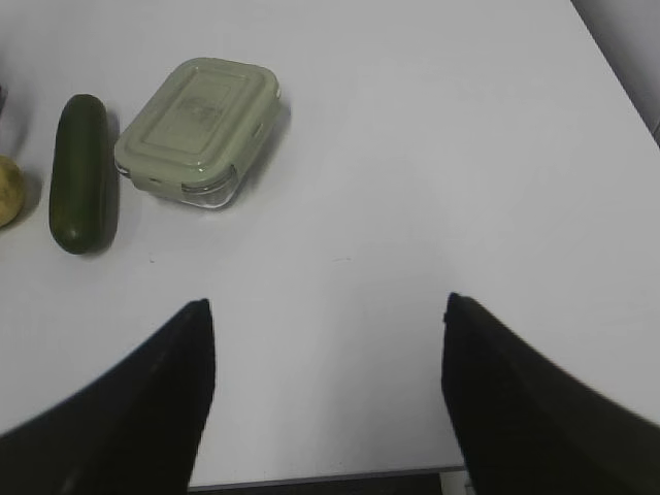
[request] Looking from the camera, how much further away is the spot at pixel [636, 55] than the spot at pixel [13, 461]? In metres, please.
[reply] 0.445 meters
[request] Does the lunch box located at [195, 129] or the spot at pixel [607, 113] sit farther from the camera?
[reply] the spot at pixel [607, 113]
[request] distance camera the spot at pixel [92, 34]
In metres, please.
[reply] 0.578 meters
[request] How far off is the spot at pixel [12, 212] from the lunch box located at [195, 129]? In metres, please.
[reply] 0.170 meters
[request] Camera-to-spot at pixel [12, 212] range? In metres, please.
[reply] 0.421 meters
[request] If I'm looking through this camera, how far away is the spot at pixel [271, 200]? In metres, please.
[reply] 0.433 meters
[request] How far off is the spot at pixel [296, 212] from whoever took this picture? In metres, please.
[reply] 0.424 meters
